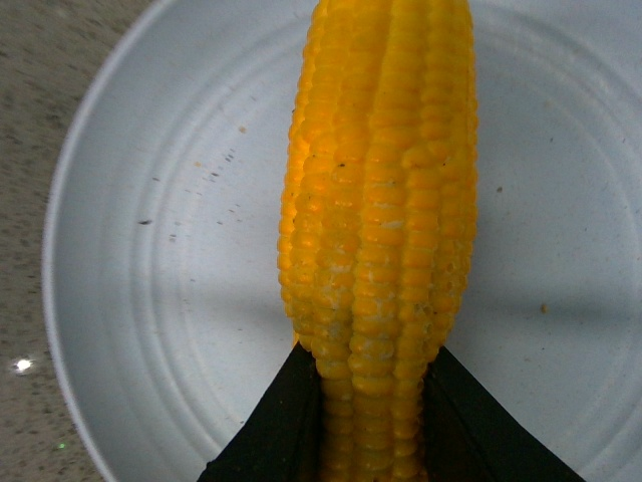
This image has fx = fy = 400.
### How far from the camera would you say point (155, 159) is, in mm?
134 millimeters

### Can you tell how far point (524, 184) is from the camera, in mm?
128 millimeters

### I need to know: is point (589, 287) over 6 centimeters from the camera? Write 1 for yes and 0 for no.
1

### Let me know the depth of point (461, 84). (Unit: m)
0.081 meters

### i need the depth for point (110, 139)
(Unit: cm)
12.3 centimeters

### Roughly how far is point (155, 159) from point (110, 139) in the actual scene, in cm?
1.5 centimeters

